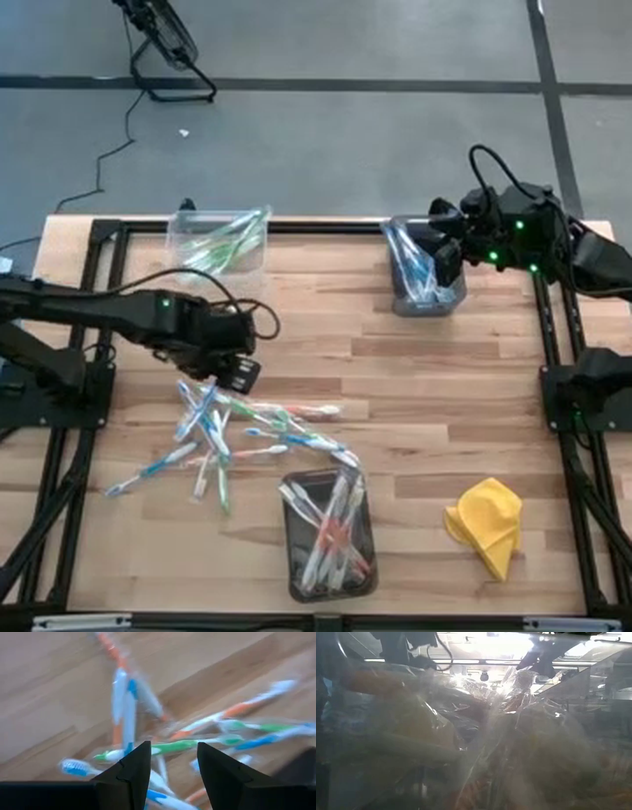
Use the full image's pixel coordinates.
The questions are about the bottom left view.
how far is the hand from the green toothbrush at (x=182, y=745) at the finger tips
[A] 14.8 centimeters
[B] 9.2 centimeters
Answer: B
